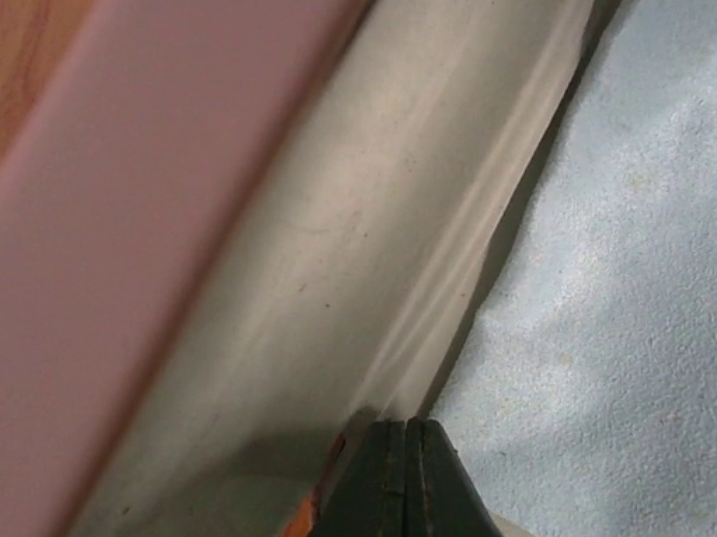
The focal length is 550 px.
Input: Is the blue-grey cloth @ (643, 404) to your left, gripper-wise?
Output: nope
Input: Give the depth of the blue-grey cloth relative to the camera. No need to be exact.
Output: 95 mm
